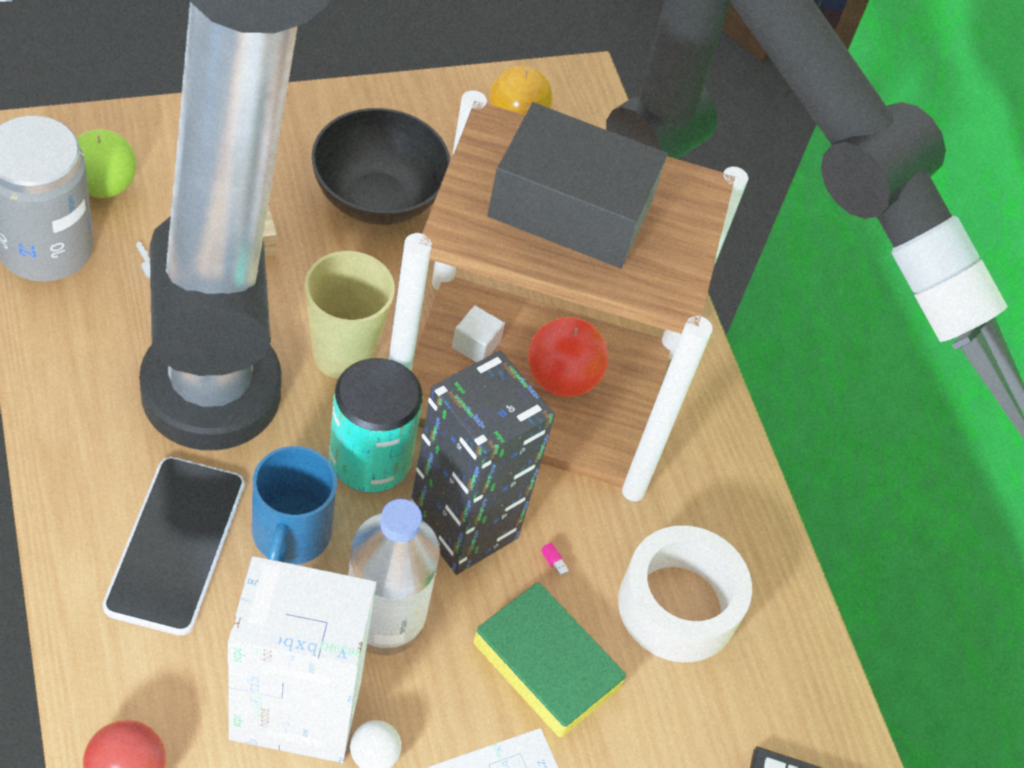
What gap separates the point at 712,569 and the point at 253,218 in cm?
50.4

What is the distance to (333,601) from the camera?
3.844 ft

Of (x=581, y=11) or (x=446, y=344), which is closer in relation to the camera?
(x=446, y=344)

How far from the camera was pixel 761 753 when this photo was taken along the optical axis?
133.7 cm

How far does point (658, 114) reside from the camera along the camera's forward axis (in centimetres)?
149.7

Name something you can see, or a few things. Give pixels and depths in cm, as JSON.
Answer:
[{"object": "bottle", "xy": [397, 574], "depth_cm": 124.9}, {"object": "plug", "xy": [554, 558], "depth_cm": 141.3}]

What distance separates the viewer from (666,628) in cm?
135.0

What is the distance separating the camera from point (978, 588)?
1.814 meters

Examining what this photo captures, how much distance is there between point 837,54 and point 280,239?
56.2cm

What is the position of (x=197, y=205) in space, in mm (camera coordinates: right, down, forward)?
(-233, -132, 1209)

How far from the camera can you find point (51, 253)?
1.478 meters

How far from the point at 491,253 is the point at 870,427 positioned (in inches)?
34.23

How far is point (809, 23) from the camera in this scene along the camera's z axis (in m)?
1.342

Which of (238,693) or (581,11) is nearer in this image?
(238,693)

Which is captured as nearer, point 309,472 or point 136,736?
point 136,736

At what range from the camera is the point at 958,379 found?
1.791 metres

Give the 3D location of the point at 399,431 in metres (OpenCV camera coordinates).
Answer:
(-0.094, 0.040, 1.360)

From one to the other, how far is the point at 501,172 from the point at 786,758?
53.1 centimetres
